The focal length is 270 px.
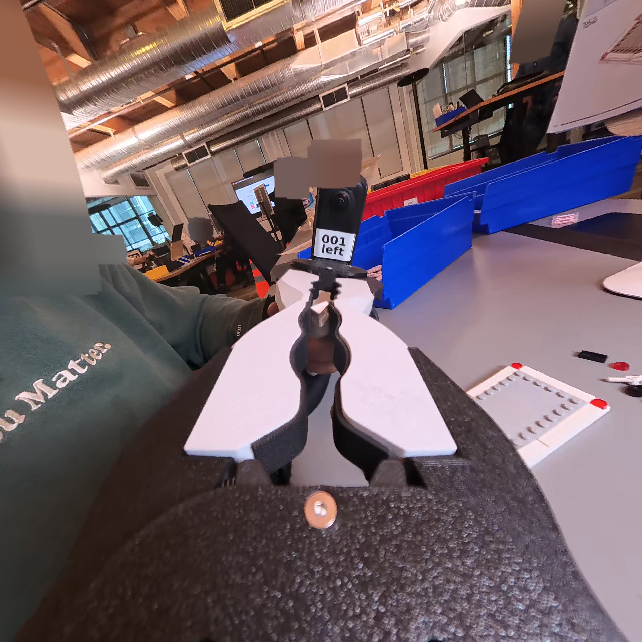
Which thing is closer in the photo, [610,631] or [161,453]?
[610,631]

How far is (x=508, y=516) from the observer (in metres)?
0.052

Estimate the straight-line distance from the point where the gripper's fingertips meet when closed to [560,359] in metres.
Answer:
0.229

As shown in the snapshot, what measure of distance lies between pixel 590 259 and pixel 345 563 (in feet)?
1.604

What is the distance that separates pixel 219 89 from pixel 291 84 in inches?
49.64

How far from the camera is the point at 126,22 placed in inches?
122.46

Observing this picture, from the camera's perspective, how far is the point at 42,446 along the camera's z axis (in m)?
0.179

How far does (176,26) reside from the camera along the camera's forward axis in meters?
2.672

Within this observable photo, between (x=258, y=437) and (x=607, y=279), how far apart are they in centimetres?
41.9

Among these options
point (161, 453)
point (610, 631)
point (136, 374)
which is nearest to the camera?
point (610, 631)

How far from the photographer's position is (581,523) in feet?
0.454

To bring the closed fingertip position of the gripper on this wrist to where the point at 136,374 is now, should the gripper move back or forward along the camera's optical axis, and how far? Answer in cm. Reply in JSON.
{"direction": "forward", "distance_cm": 12.3}

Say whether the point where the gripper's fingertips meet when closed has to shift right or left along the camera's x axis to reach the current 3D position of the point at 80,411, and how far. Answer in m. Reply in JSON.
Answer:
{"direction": "left", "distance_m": 0.186}

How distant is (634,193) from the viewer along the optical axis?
2181 millimetres

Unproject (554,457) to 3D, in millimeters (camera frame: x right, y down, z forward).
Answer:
(146, 85, 168)

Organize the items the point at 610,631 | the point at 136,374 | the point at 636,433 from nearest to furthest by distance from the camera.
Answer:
1. the point at 610,631
2. the point at 636,433
3. the point at 136,374

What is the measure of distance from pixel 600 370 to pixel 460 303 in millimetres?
170

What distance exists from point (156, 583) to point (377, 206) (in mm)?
887

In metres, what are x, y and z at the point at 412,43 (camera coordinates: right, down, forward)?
(1.627, -4.958, 4.809)

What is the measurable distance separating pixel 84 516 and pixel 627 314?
47.2 centimetres

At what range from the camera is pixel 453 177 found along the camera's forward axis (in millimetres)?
779

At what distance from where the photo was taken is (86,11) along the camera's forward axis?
113.89 inches

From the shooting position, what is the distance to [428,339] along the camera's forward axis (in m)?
0.317

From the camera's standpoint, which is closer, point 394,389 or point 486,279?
point 394,389

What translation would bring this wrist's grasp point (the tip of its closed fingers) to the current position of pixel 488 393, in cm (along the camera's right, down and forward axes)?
(13.6, 6.7, 7.4)

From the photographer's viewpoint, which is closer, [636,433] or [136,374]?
[636,433]

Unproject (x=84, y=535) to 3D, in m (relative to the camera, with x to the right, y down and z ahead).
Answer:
(-0.043, 0.039, 0.049)
